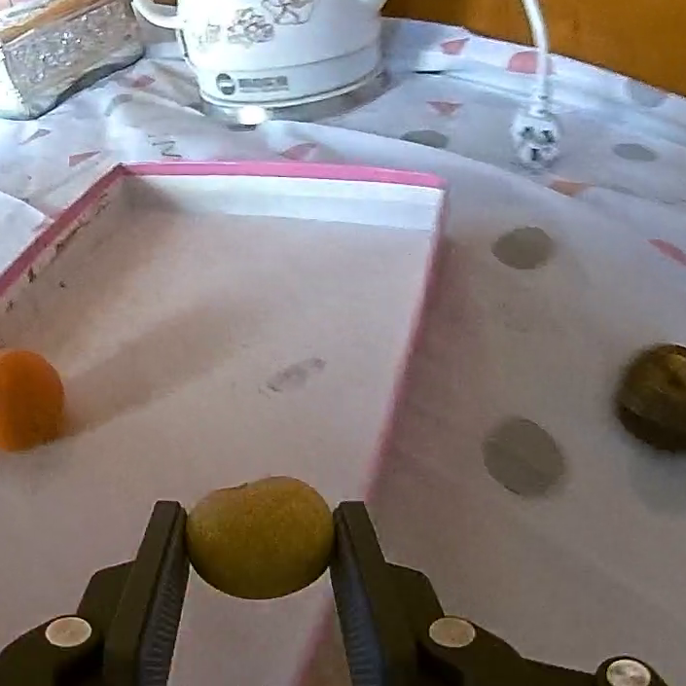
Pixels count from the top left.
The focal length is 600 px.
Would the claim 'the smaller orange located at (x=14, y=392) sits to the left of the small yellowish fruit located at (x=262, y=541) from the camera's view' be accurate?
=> yes
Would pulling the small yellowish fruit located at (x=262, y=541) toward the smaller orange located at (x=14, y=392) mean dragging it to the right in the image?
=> no
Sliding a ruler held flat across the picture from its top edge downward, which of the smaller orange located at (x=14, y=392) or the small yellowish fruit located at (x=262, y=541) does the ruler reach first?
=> the smaller orange
